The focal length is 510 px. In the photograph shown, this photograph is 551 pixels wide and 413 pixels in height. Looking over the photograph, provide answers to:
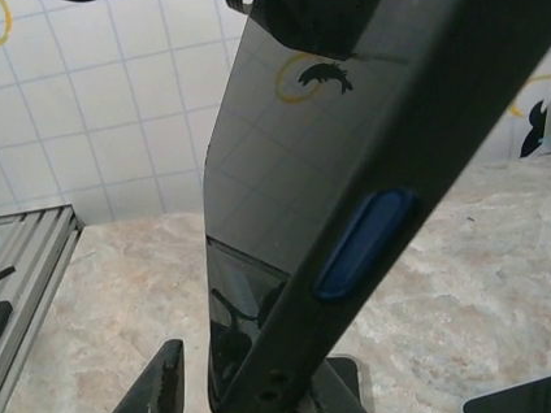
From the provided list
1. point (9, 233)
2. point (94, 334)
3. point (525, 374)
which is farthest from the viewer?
point (9, 233)

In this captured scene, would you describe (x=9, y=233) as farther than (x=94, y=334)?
Yes

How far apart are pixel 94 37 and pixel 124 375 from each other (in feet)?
1.368

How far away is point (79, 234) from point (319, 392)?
718mm

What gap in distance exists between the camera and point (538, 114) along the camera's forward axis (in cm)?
75.0

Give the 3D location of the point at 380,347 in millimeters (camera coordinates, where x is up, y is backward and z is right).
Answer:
(-122, -459, 90)

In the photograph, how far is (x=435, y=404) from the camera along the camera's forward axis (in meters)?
0.406

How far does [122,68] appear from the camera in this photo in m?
0.648

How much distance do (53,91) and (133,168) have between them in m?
0.152

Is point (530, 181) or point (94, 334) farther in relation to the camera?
point (530, 181)

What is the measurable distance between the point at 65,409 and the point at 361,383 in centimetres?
25.4

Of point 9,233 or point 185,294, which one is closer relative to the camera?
point 185,294

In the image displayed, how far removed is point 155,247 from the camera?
24.76 inches

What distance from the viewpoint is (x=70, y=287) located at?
58.1 cm

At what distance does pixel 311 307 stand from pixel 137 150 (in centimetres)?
68.1

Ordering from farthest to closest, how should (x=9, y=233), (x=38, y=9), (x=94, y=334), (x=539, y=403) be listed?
(x=9, y=233) > (x=38, y=9) > (x=94, y=334) > (x=539, y=403)

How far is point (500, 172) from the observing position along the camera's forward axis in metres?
0.680

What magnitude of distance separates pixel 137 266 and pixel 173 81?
250mm

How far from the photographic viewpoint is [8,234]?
27.57 inches

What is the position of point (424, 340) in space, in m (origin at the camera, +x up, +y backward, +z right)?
(-0.116, -0.460, 0.127)

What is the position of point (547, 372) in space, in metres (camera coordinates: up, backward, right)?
(-0.128, -0.421, 0.210)

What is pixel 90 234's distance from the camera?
0.675 meters

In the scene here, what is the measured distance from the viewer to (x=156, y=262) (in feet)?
1.974
